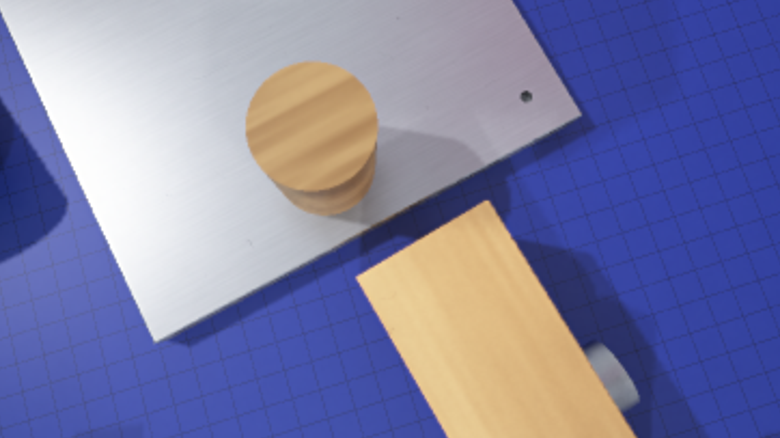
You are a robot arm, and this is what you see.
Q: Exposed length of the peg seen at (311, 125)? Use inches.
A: 2.2
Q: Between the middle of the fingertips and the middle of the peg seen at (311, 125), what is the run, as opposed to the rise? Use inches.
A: 3.1
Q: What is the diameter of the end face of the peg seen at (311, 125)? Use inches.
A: 1.3
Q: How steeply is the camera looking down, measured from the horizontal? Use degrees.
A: 84
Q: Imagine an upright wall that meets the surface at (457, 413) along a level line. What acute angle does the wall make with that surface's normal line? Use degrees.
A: 0
